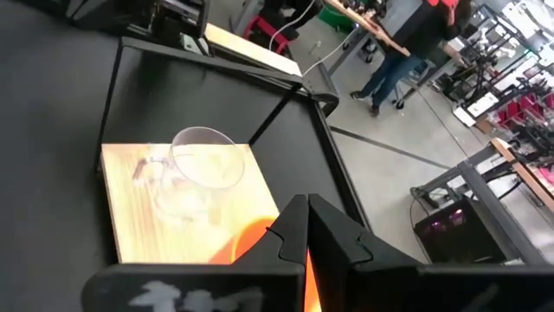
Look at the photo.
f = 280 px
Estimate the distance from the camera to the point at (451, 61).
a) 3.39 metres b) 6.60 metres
a
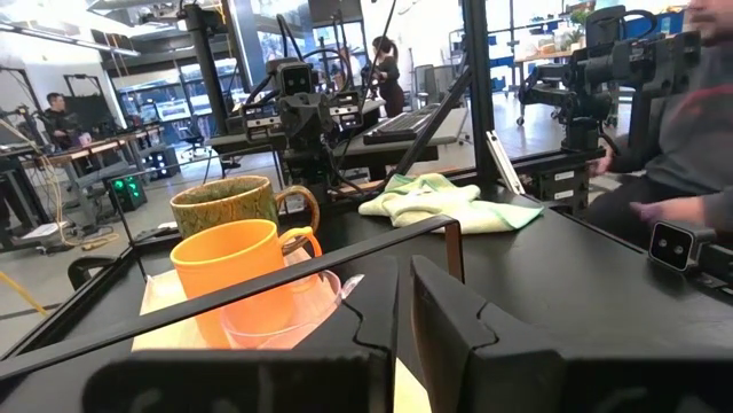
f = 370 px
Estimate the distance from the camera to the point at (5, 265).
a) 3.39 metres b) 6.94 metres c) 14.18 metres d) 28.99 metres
a
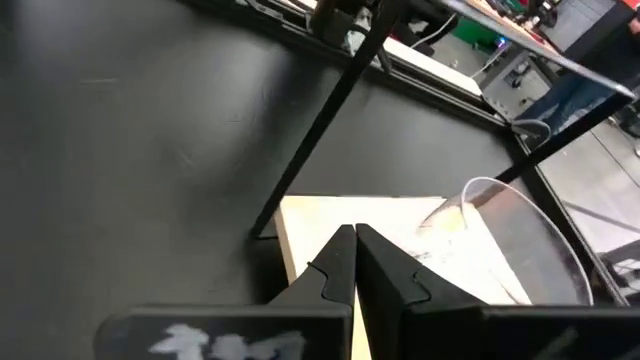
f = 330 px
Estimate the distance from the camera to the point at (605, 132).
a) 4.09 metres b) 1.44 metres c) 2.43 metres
a
